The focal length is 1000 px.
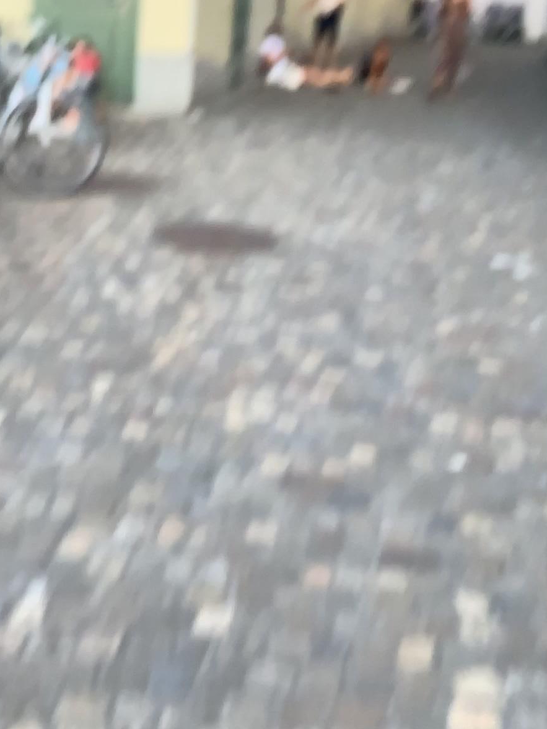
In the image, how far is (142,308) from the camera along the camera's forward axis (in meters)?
4.52

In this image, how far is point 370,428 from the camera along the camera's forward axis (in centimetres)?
346

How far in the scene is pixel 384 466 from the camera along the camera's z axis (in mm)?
3177

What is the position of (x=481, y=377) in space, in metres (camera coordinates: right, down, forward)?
(0.83, 0.05, 4.06)

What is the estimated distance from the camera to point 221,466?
3069mm

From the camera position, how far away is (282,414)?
3499mm

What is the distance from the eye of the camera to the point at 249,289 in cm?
496

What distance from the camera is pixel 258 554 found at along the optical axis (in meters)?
2.59

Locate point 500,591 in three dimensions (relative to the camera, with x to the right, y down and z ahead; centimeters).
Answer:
(56, 56, 251)

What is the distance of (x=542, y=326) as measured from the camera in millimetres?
4809

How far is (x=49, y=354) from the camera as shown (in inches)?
152

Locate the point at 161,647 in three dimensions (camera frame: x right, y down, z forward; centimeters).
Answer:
(-24, 62, 219)
